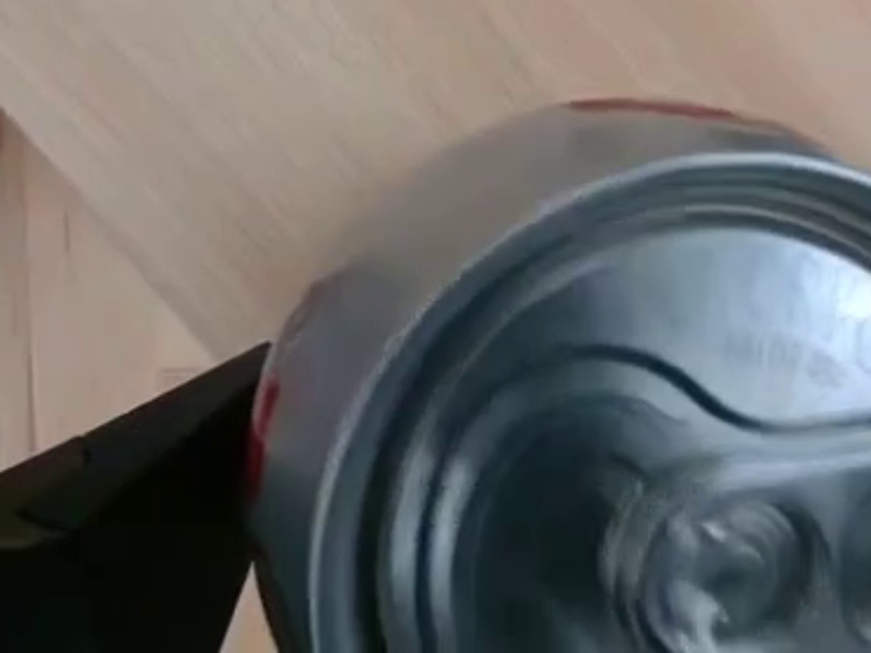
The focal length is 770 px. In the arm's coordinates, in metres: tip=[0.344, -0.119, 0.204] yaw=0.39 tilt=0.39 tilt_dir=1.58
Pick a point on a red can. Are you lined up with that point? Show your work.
Red can: at (689, 423)
Where the gripper would land: (569, 367)
Gap right in the picture ≈ -0.001 m
Gap up in the picture ≈ 0.003 m
Picture right, in the arm's axes = (cos(yaw), sin(yaw)) = (cos(0.39), sin(0.39)) = (0.925, 0.380)
Picture up, in the arm's axes = (-sin(yaw), cos(yaw)) = (-0.380, 0.925)
Move = gap right · picture right + gap up · picture up = -0.001 · (0.925, 0.380) + 0.003 · (-0.380, 0.925) = (-0.002, 0.002) m
New position = tip + move = (0.344, -0.119) + (-0.002, 0.002) = (0.342, -0.117) m
Distance to move = √((-0.002)² + 0.002²) = 0.003 m
Lined up (within 0.02 m)? 0.003 < 0.02, so yes
